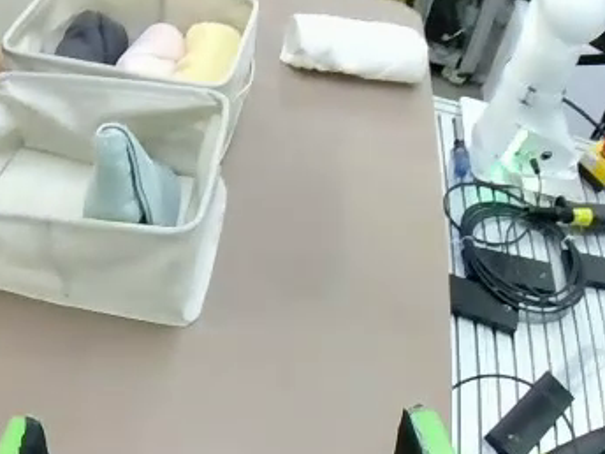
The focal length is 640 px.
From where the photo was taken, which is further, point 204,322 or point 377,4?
point 377,4

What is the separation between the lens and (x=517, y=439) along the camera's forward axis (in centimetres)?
75.0

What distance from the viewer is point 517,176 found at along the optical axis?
3.613ft

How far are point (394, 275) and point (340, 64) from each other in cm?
36.7

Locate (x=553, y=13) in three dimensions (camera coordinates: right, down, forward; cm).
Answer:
(39.7, -32.9, 90.4)

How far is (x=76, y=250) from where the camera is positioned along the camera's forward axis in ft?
1.777

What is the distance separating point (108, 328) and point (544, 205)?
78.6 centimetres

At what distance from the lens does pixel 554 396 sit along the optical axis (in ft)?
2.639

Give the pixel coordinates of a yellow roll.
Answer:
(210, 51)

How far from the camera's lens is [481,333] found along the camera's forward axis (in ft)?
2.869

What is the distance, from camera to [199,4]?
832mm

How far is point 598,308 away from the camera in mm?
953

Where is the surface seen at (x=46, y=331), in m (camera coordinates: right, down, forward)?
(-0.248, 0.102, 0.580)

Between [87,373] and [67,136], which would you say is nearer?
[87,373]

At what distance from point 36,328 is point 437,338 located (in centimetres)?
41.7

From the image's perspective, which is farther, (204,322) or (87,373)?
(204,322)

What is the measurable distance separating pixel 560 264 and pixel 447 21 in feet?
6.376

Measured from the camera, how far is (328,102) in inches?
35.89
